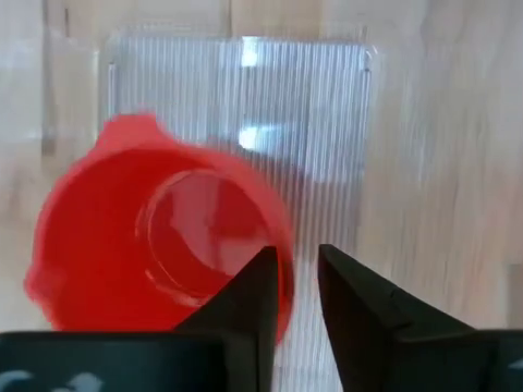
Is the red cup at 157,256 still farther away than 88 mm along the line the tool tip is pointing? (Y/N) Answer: N.
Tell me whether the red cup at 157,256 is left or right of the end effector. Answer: left
